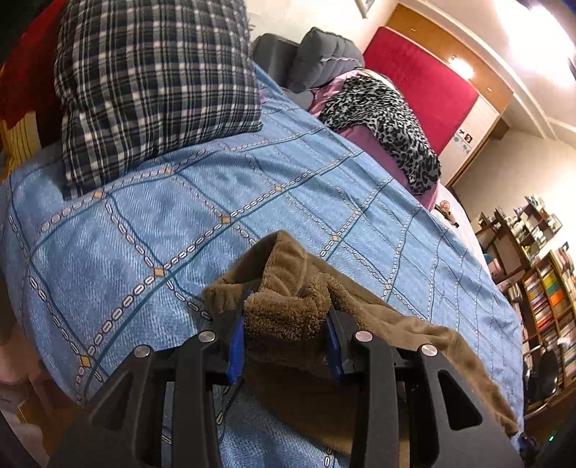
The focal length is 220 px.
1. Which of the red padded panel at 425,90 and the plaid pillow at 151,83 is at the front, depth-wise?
the plaid pillow
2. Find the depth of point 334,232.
15.2 in
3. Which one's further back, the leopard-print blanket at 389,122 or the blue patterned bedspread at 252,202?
the leopard-print blanket
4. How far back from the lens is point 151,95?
8.6 in
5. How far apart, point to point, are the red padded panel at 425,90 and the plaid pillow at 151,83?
142.3 in
